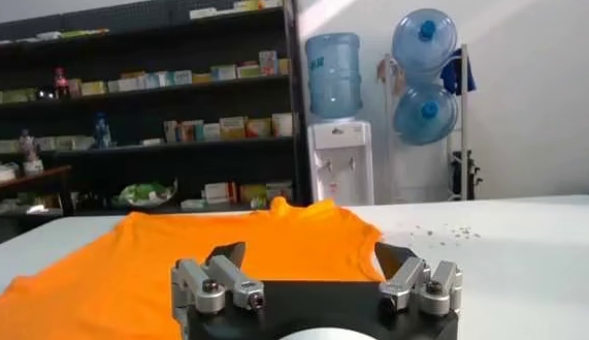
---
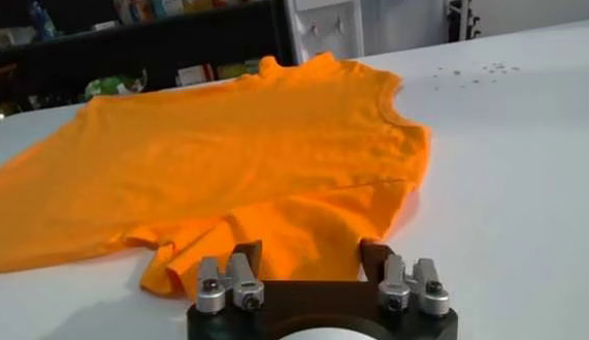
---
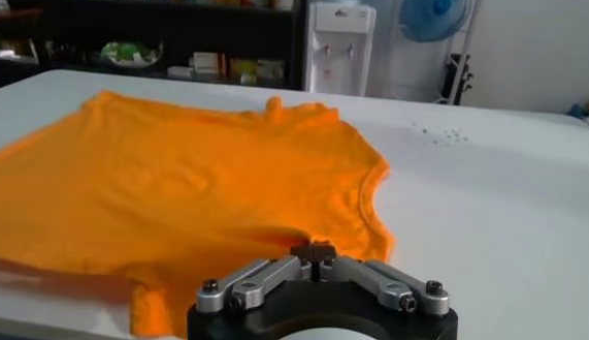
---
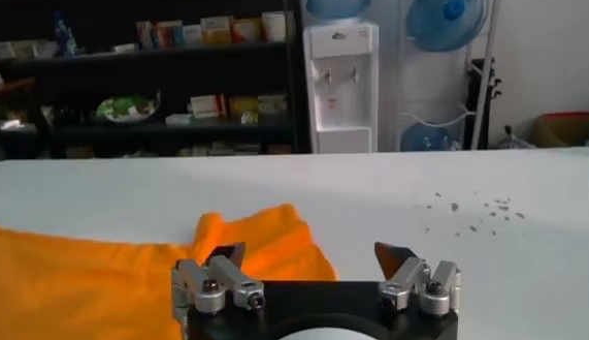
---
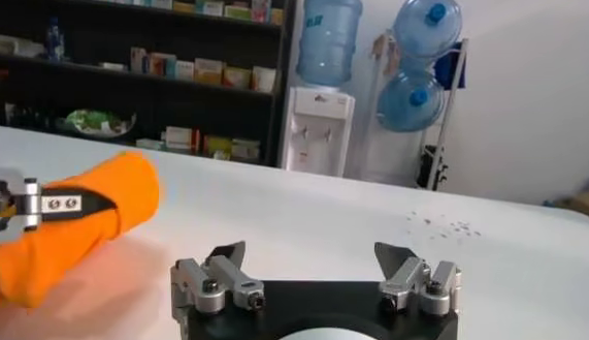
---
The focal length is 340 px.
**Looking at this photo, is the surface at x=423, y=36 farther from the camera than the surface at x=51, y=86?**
No.

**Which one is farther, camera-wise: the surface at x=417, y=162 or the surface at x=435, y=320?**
The surface at x=417, y=162.

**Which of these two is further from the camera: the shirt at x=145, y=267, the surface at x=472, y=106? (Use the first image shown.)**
The surface at x=472, y=106.

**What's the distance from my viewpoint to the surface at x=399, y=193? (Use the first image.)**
About 1.95 meters.

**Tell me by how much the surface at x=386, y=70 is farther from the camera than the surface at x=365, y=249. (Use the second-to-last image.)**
About 1.25 meters.

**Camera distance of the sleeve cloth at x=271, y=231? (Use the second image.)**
About 0.26 meters.

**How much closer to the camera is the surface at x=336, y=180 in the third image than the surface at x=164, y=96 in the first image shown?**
1.59 meters.

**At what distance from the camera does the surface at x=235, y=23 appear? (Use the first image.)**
About 1.75 meters.

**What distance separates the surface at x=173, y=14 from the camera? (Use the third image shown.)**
About 1.91 meters.

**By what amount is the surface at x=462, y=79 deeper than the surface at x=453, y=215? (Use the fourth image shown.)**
About 1.25 meters.

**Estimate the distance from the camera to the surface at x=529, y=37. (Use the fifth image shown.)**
About 1.69 meters.

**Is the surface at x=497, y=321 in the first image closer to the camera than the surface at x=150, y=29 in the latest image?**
Yes.

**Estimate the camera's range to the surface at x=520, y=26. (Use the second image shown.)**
About 1.71 meters.

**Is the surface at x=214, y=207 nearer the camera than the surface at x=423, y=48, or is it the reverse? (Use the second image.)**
The surface at x=214, y=207.

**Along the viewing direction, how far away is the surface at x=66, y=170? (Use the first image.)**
About 1.87 meters.

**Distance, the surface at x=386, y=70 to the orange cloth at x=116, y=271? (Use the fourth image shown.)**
About 1.52 meters.

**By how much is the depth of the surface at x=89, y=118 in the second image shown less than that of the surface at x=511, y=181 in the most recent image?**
1.31 meters.

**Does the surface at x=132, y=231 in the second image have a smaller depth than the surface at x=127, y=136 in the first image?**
Yes.

